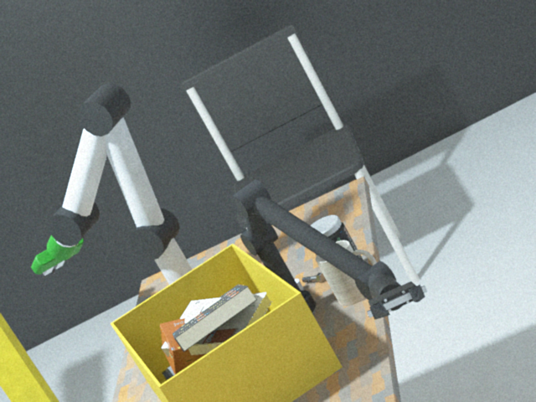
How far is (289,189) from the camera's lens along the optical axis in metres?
4.04

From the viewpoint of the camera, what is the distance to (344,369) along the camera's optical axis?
2.32m

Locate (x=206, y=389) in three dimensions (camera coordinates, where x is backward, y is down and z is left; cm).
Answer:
(-225.6, 33.2, 10.9)

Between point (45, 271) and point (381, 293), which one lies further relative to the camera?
point (45, 271)

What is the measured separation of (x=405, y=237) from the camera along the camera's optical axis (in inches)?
175.35

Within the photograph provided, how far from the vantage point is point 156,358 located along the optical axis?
2638mm

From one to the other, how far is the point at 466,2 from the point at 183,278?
8.589ft

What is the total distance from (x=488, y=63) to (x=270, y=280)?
2.74 metres

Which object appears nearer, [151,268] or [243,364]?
[243,364]

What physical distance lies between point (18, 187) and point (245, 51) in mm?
1301

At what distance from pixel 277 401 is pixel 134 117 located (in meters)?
2.80

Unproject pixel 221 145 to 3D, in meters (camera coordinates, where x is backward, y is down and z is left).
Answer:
(-4.314, -0.188, 0.157)

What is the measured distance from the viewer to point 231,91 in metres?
4.26

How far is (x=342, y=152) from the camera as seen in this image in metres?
4.11

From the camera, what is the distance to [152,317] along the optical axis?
2.62 metres

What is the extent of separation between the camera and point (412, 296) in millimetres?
2152

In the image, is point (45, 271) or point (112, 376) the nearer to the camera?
point (45, 271)
